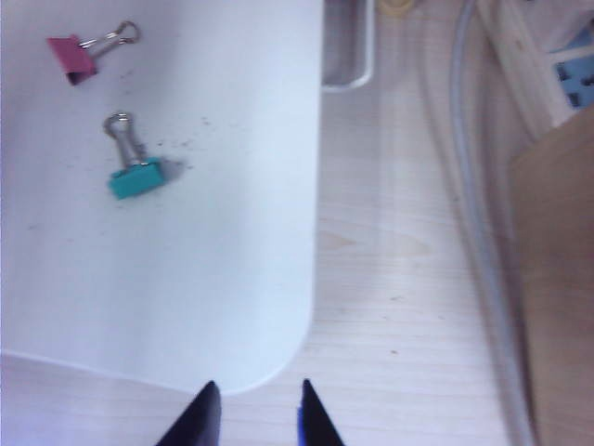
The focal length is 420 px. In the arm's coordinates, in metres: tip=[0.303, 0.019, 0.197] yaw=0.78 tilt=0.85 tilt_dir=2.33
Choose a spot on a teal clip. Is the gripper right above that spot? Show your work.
Teal clip: pixel (140, 177)
Going straight down, the gripper lands at: (281, 368)
Error right in the image: about -0.075 m
Error up in the image: about 0.092 m
Image right, in the arm's axes = (cos(yaw), sin(yaw)) = (cos(0.78), sin(0.78)) = (0.711, 0.703)
Image up, in the arm's axes = (-sin(yaw), cos(yaw)) = (-0.703, 0.711)
Move = error right * image right + error up * image up = -0.075 * (0.711, 0.703) + 0.092 * (-0.703, 0.711) = (-0.118, 0.013) m
Goal = tip + move = (0.303, 0.019) + (-0.118, 0.013) = (0.185, 0.032) m
Length of the move = sqrt((-0.118)^2 + 0.013^2) = 0.119 m
Lined up (within 0.02 m)? 0.119 >= 0.02, so no
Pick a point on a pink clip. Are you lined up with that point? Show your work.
Pink clip: pixel (71, 55)
Going straight down, the gripper lands at: (281, 368)
Error right in the image: about -0.122 m
Error up in the image: about 0.163 m
Image right, in the arm's axes = (cos(yaw), sin(yaw)) = (cos(0.78), sin(0.78)) = (0.711, 0.703)
Image up, in the arm's axes = (-sin(yaw), cos(yaw)) = (-0.703, 0.711)
Move = error right * image right + error up * image up = -0.122 * (0.711, 0.703) + 0.163 * (-0.703, 0.711) = (-0.201, 0.030) m
Goal = tip + move = (0.303, 0.019) + (-0.201, 0.030) = (0.102, 0.049) m
Length of the move = sqrt((-0.201)^2 + 0.030^2) = 0.203 m
Lined up (within 0.02 m)? 0.203 >= 0.02, so no
